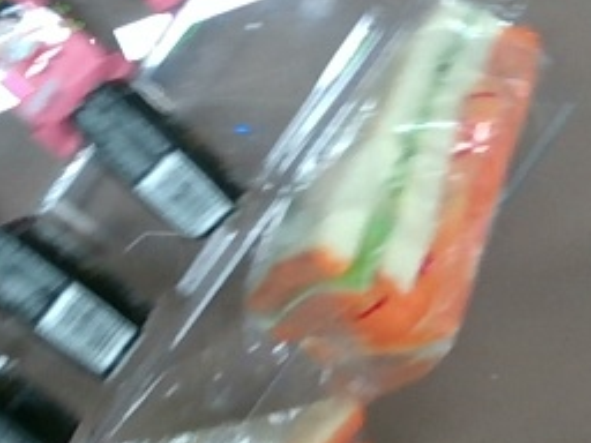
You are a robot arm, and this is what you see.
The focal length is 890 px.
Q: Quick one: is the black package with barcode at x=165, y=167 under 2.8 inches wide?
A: Yes.
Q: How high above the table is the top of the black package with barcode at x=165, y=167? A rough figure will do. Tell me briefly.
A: It reaches 6 inches.
